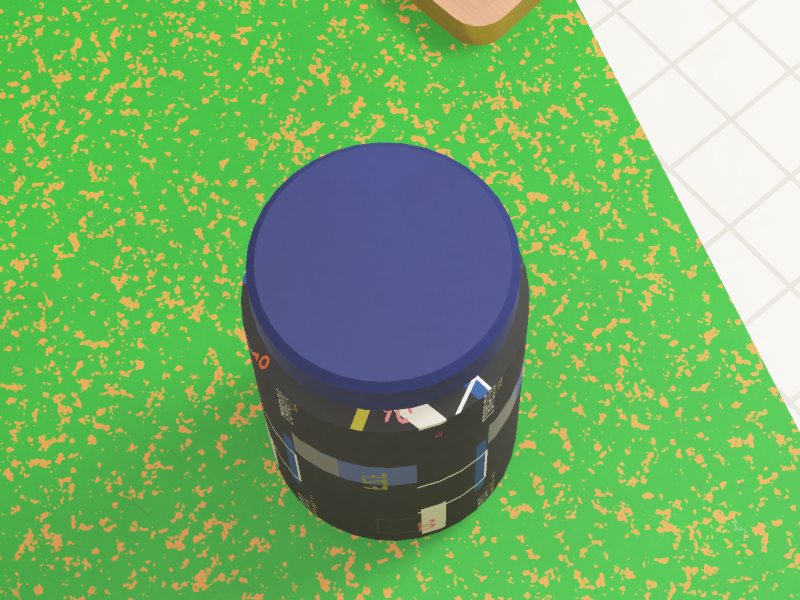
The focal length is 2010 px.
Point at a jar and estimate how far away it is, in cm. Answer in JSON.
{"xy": [387, 337], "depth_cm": 44.3}
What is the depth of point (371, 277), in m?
0.448
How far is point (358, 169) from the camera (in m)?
0.459
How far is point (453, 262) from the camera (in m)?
0.449
